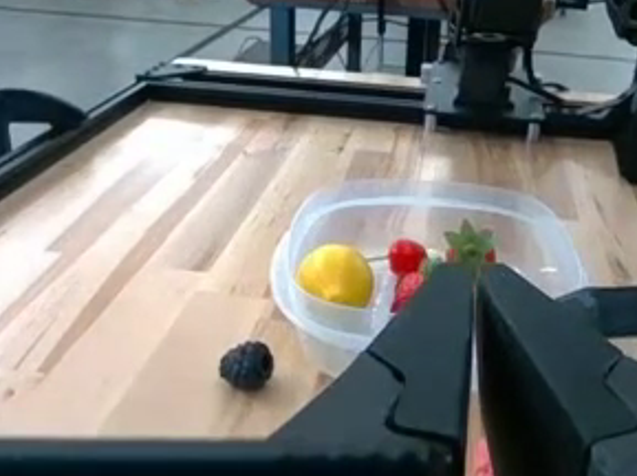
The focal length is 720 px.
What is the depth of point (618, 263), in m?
0.516
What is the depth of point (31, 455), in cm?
3.5
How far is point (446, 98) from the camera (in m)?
0.777
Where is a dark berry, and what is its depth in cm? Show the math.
Position in the image: (245, 362)
Endpoints: (219, 365), (274, 365)
Apparent size = 274 - 219 = 55 px
Actual size ≈ 2.8 cm
Distance from the camera = focal length × actual size / apparent size = 720 × 2.8 / 55 = 36.7 cm
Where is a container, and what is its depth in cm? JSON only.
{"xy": [316, 223], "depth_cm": 49.0}
